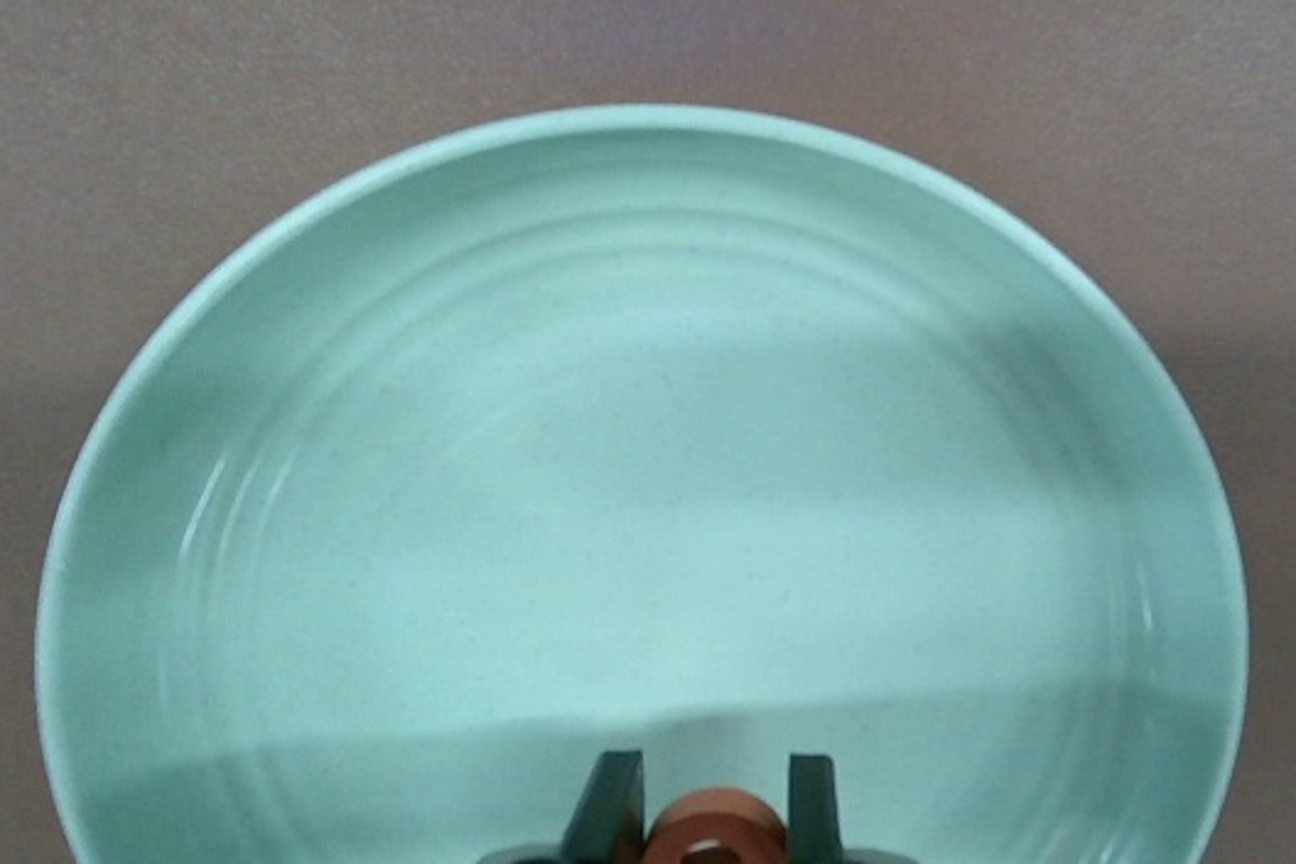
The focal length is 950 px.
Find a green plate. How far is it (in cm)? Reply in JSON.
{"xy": [433, 514], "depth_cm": 16.8}
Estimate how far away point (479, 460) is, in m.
0.166
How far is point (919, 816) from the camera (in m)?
0.191
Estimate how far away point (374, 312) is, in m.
0.154
